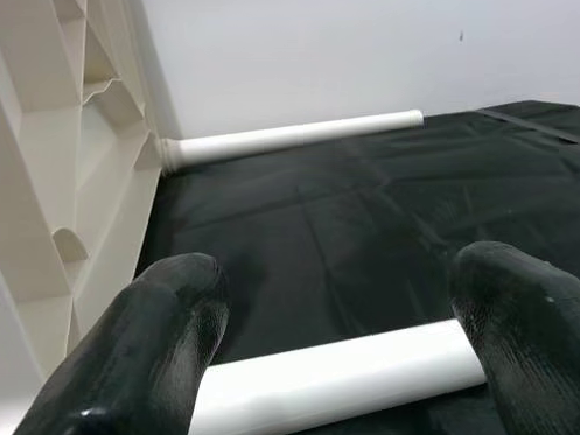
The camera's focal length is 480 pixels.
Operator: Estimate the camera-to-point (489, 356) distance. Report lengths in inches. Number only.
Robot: 3
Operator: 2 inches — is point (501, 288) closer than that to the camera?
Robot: No.
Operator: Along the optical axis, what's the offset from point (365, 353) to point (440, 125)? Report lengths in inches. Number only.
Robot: 20
